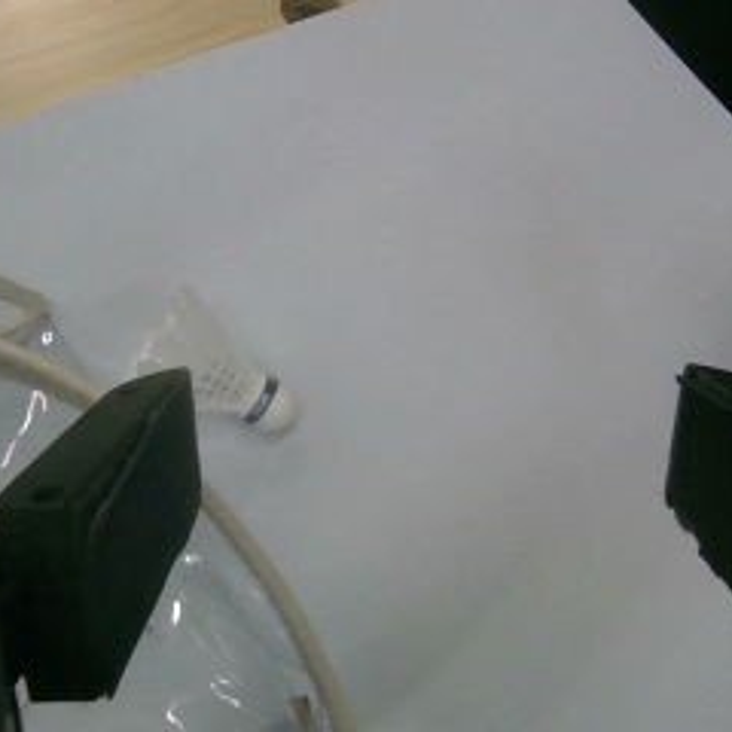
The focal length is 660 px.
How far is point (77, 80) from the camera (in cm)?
40.1
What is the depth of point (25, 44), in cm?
39.9
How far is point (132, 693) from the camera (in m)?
0.28
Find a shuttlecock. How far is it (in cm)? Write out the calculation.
Location: (242, 388)
Opposite edges: (162, 327), (296, 412)
Size in the image = sqrt((296 - 162)**2 + (412 - 327)**2) = 159 px
Actual size ~ 8.4 cm
Depth = focal length * actual size / size in the image = 660 * 8.4 / 159 = 34.9 cm
